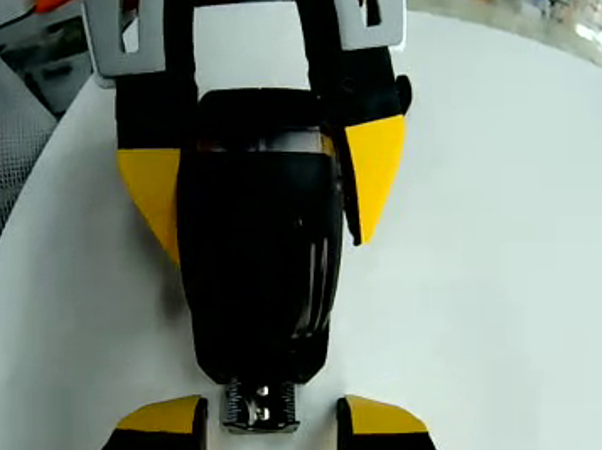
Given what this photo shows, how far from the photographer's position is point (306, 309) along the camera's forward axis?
0.305ft

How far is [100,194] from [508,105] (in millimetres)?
341

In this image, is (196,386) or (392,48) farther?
(196,386)

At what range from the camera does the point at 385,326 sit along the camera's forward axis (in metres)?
0.154

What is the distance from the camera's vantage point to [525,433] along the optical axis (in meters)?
0.120

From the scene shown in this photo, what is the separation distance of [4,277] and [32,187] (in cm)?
7.2

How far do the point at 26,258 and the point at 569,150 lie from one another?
1.355ft

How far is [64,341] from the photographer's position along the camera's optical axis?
5.36 inches

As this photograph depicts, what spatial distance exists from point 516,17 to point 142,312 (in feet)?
13.525

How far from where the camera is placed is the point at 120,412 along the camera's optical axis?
0.121 metres

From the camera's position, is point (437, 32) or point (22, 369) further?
point (437, 32)

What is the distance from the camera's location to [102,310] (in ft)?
0.483

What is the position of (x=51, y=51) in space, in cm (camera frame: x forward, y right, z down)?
(94.3, -88.7, -63.2)

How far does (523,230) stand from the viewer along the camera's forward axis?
0.190 metres

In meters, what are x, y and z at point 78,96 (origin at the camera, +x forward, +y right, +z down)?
(0.265, -0.201, -0.118)

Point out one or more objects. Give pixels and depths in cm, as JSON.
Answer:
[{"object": "small metal hook", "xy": [258, 408], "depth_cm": 11.2}]

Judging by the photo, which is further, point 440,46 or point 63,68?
point 63,68

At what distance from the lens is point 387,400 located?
0.133m
